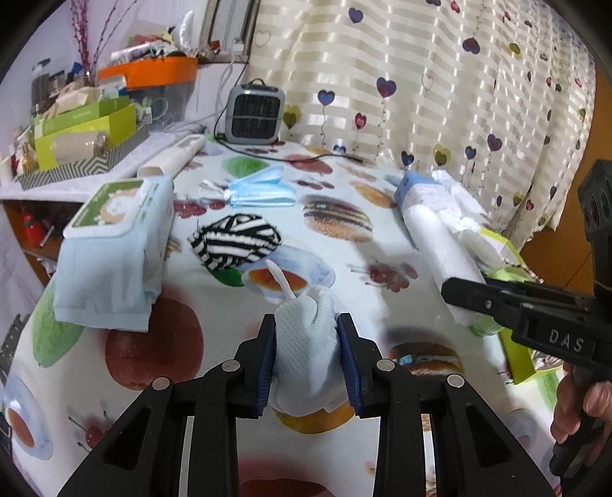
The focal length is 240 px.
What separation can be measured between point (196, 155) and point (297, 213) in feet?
0.83

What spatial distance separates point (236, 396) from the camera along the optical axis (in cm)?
6.7

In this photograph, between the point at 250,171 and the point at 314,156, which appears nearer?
the point at 250,171

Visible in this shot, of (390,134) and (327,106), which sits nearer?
(327,106)

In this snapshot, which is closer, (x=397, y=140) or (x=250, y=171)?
(x=250, y=171)

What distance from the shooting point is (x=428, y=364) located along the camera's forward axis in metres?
0.17

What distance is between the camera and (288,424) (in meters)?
0.12

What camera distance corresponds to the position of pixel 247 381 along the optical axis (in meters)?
0.07

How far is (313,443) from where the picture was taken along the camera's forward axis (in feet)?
0.37

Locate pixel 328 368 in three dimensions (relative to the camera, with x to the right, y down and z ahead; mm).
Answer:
(10, 48, 96)

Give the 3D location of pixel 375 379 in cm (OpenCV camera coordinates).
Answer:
(2.4, 4.2, 7.3)

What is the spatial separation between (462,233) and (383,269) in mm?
110

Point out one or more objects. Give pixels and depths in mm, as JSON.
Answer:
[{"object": "striped sock ball", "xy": [236, 239], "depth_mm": 172}, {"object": "wet-wipe pack", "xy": [111, 244], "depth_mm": 114}, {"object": "white knit glove", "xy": [306, 343], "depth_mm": 93}, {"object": "fruit-print tablecloth", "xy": [153, 343], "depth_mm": 136}]

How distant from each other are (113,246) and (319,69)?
2.006 feet

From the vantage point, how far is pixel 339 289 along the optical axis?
21.1 cm

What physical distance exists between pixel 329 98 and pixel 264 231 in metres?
0.51

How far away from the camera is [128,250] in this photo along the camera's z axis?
0.393 ft

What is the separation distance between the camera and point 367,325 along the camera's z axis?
0.19m
